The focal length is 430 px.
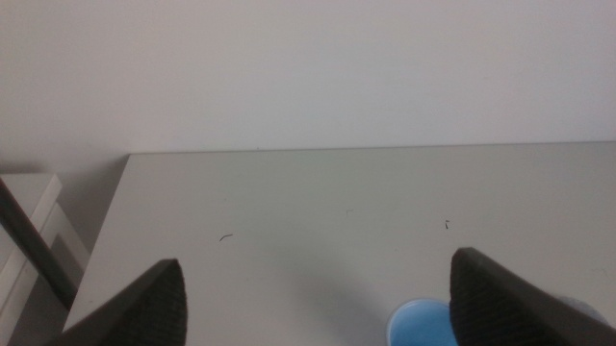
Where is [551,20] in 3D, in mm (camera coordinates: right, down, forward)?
(259, -168, 473)

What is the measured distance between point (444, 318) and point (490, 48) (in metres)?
0.312

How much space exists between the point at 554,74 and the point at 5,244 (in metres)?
0.657

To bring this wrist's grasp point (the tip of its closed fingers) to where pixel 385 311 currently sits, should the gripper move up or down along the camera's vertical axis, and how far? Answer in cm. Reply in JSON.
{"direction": "down", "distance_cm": 10.3}

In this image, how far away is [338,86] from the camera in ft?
1.726

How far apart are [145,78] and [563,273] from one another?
19.93 inches

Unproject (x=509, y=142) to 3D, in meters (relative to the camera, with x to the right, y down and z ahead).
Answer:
(0.269, -0.044, 0.597)

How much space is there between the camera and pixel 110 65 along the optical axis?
1.638ft

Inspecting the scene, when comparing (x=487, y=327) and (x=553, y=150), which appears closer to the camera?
(x=487, y=327)

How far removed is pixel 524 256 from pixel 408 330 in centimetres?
19.4

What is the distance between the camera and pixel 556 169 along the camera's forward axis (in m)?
0.566

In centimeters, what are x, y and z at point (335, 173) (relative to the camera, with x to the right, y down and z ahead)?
(2.9, -0.2, 56.0)

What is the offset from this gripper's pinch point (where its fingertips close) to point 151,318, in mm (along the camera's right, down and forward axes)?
(-38, 2, -25)

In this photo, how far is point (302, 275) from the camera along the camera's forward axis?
450 mm

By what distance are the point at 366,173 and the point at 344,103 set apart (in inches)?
3.70

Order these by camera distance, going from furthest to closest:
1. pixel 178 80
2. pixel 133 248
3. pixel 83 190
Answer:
pixel 83 190
pixel 178 80
pixel 133 248

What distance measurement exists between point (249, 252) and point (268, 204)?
0.071m

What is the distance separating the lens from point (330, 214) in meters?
0.510

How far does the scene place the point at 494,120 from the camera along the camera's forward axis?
570 millimetres

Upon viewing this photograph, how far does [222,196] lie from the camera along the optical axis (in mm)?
532

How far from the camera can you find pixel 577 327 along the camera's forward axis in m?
0.076

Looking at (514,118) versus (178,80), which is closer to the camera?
(178,80)

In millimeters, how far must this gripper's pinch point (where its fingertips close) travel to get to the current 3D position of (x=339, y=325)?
314

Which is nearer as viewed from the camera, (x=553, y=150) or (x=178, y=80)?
(x=178, y=80)

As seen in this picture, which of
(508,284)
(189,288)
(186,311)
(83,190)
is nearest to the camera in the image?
(508,284)

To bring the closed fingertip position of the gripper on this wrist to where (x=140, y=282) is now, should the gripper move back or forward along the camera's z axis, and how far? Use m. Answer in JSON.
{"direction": "back", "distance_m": 0.019}

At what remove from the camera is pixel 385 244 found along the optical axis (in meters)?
0.478
